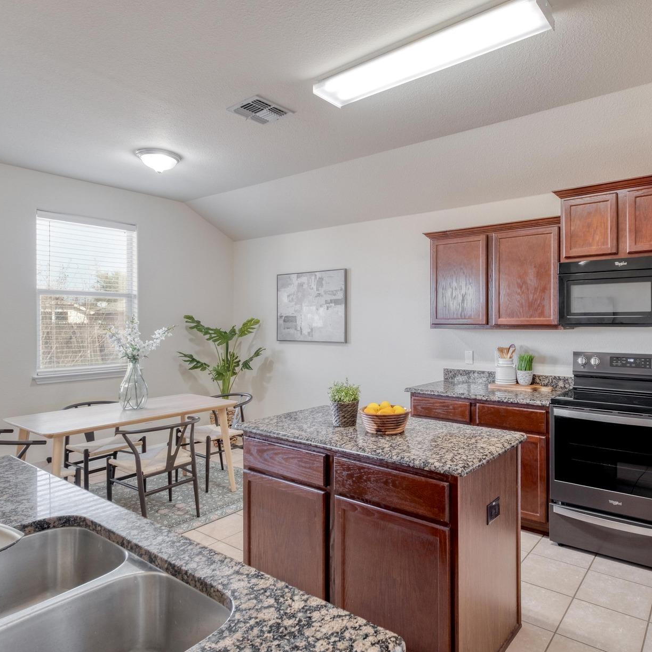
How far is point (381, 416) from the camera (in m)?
2.115
